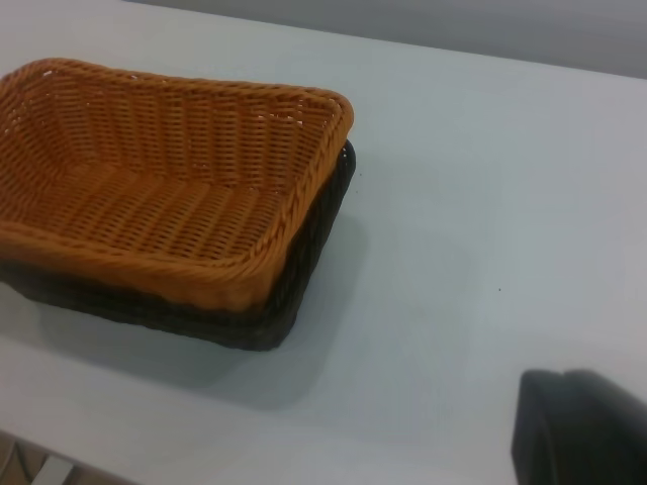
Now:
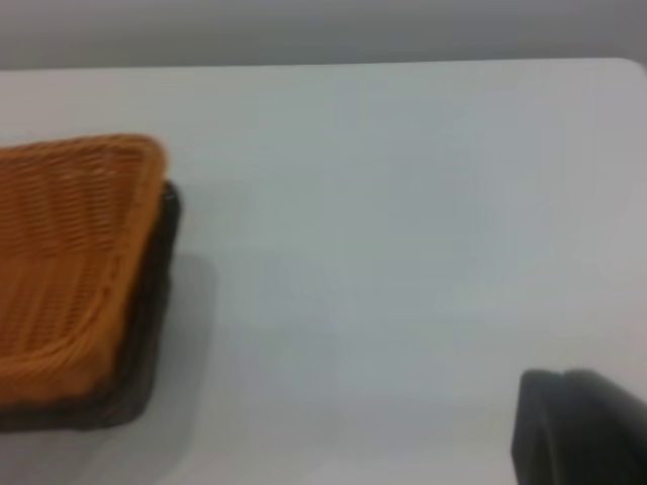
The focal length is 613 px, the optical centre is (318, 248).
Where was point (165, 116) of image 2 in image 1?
[353, 82]
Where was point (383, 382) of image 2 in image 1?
[512, 383]
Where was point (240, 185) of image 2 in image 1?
[410, 161]
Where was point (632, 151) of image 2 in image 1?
out of view
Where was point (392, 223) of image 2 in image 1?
[558, 232]
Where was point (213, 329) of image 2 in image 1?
[356, 289]
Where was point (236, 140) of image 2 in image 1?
[415, 118]
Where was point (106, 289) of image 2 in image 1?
[282, 223]
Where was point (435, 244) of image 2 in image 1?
[599, 262]
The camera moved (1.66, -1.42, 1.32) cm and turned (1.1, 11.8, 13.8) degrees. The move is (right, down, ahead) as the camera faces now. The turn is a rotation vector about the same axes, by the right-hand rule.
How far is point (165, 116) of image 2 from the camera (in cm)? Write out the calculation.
Same point in image 1: (353, 82)
Lens distortion: small
Corrected for the turn = (353, 82) rotated by (-1.1, -11.8, -13.8) degrees = (187, 104)
Shift in x = 187 − 165 = 22 px
Pixels from centre = 187 − 318 = -131 px
Depth = (focal length × move right − pixels from centre × move ahead) ÷ shift = (613 × 1.66 − (-131) × 1.32) ÷ 22 = (1017.58 − (-172.92)) ÷ 22 = 1190.5 ÷ 22 = 54.1 cm
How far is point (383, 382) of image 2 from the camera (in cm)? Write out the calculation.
Same point in image 1: (512, 383)
Lens distortion: small
Corrected for the turn = (512, 383) rotated by (-1.1, -11.8, -13.8) degrees = (408, 355)
Shift in y = 355 − 382 = -27 px
Pixels from centre = 355 − 248 = 107 px
Depth = (focal length × move down − pixels from centre × move ahead) ÷ shift = (613 × (-1.42) − 107 × 1.32) ÷ (-27) = (-870.46 − 141.24) ÷ (-27) = -1011.7 ÷ (-27) = 37.5 cm
